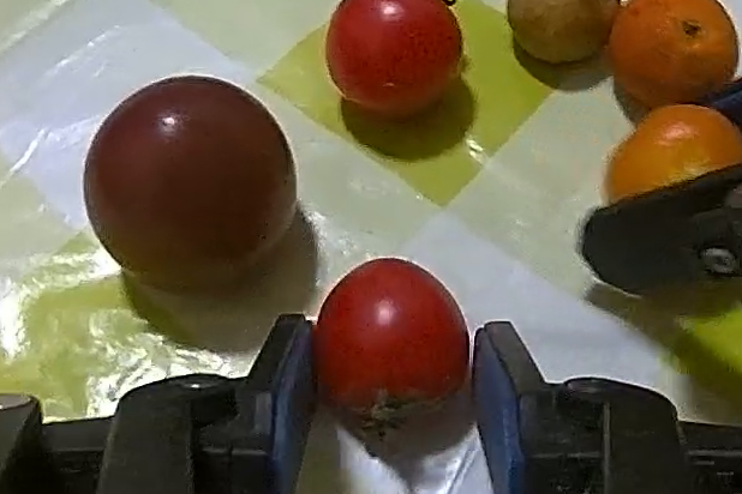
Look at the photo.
Q: If every pixel's x were replaced by width minus x, which side would the wrinkled brown fruit seen at (560, 8) land on, right or left?
A: left
Q: If you traced a finger across the picture starting from its right side, would it hit the red tomato seen at (392, 338) after the wrinkled brown fruit seen at (560, 8)?
A: yes
Q: After rotating this photo by 180 degrees, is the red tomato seen at (392, 338) to the right or left of the large dark red-brown tomato seen at (191, 182)?
A: left
